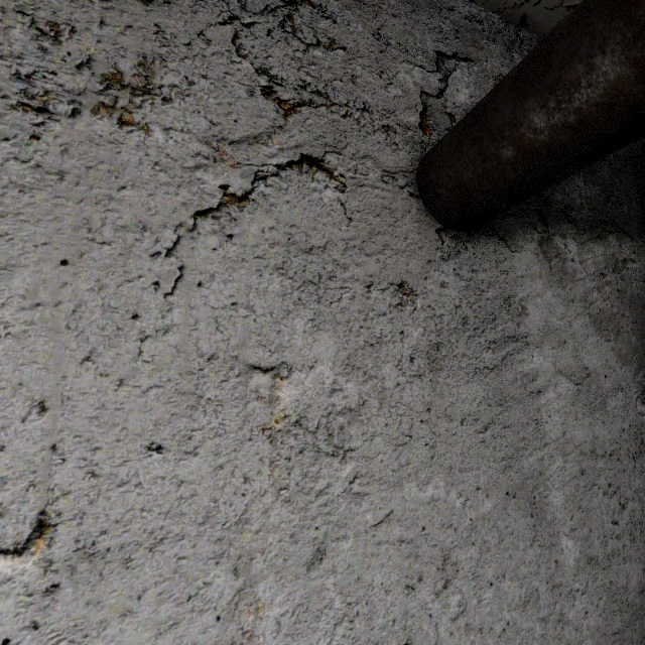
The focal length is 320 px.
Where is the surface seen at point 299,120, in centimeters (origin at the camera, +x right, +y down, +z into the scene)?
(-13, -112, 179)

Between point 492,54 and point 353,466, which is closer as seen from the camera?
point 353,466

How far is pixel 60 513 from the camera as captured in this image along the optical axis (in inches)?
44.6

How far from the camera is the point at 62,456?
3.81 feet

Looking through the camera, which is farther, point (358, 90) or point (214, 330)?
point (358, 90)

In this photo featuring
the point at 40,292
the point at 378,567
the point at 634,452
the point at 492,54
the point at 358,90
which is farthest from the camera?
the point at 492,54

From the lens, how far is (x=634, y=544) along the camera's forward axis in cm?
220

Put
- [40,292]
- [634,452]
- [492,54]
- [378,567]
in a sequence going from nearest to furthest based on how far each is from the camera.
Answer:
1. [40,292]
2. [378,567]
3. [634,452]
4. [492,54]

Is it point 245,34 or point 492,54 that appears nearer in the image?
point 245,34

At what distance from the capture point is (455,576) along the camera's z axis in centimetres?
166

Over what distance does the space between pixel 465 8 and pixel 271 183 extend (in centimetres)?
242

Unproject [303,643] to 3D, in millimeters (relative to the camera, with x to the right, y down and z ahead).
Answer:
(-78, 1338, 1345)

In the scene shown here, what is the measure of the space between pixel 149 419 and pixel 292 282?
33.8 inches

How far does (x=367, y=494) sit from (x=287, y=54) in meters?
2.41

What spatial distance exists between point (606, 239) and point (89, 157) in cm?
366

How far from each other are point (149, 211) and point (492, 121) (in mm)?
1631

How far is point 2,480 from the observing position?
1.09m

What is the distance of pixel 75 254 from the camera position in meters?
1.28

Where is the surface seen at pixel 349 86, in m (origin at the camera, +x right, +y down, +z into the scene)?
(0.16, -1.44, 1.97)

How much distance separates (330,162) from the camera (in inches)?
71.5

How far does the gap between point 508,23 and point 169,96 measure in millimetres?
2996

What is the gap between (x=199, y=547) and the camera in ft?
4.16

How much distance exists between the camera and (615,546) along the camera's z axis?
2.13 m
